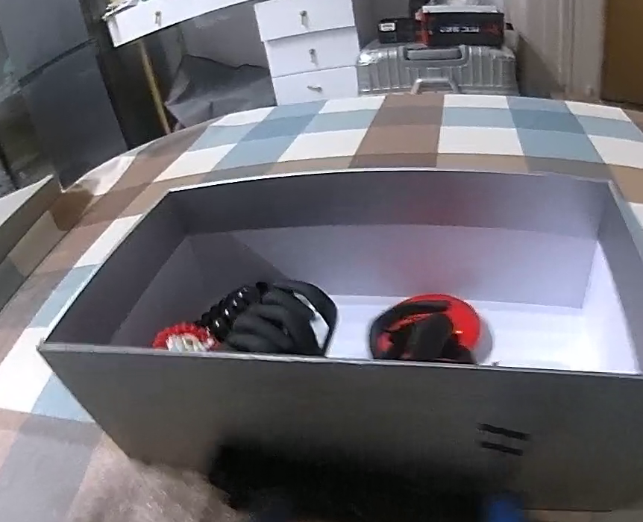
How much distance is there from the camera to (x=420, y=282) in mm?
184

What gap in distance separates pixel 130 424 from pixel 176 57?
2231 mm

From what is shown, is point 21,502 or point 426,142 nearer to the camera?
point 21,502

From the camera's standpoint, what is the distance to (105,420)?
14.5 cm

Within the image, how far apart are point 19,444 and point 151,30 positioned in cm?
178.1

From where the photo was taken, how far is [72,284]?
291 millimetres

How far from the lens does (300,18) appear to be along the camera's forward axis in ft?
4.76

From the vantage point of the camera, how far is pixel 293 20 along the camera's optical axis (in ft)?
4.79

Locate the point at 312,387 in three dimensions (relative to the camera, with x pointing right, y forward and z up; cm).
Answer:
(-0.2, 10.4, -2.9)

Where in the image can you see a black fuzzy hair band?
[350,478]

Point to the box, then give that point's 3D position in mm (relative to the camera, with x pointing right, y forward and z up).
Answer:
(350, 407), at (7, 104, -34)

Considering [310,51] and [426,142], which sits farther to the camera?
[310,51]

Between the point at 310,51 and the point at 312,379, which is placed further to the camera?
the point at 310,51

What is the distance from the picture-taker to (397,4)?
1.70 metres

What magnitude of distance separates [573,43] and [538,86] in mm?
199

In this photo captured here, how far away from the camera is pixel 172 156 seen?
1.489 ft

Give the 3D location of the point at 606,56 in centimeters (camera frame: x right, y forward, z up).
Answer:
(113.2, 157.9, 97.3)

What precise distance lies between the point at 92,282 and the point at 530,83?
4.993 ft

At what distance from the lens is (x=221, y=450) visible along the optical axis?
0.441 ft
